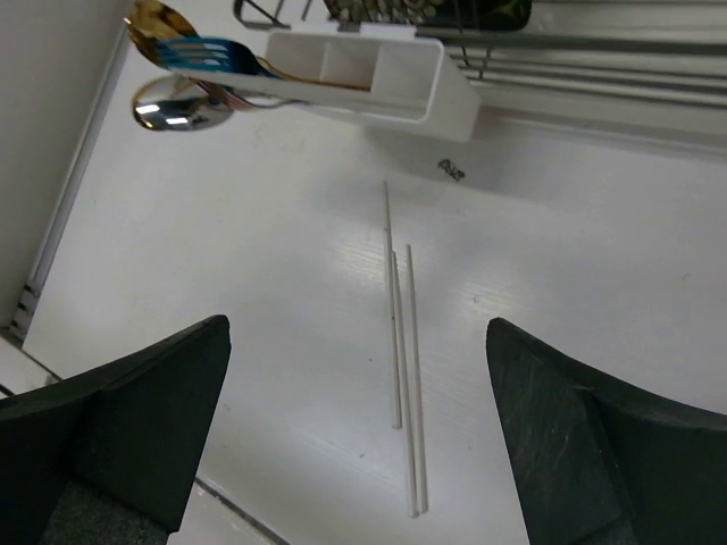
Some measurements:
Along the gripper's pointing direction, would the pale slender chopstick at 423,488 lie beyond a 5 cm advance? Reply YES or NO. NO.
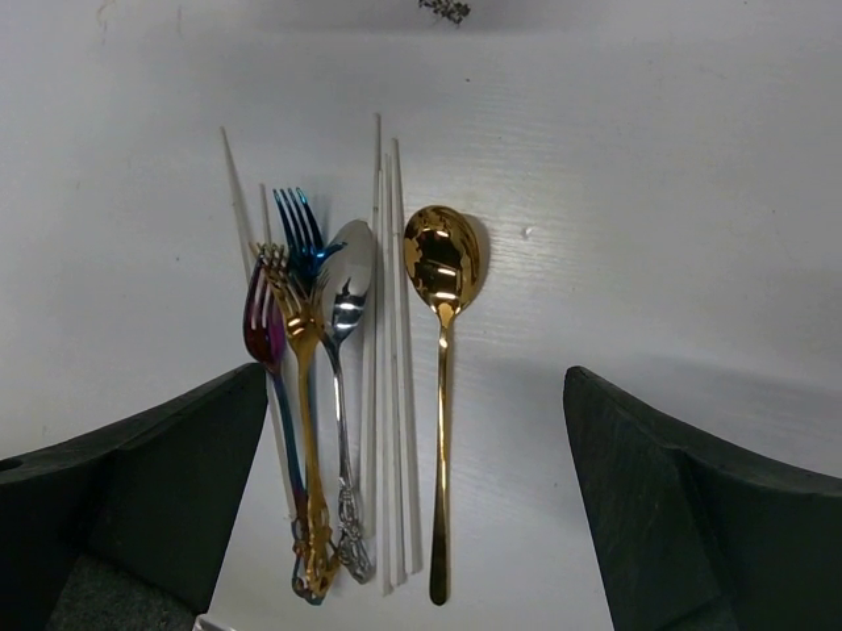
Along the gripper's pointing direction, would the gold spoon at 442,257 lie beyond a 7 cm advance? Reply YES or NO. YES.
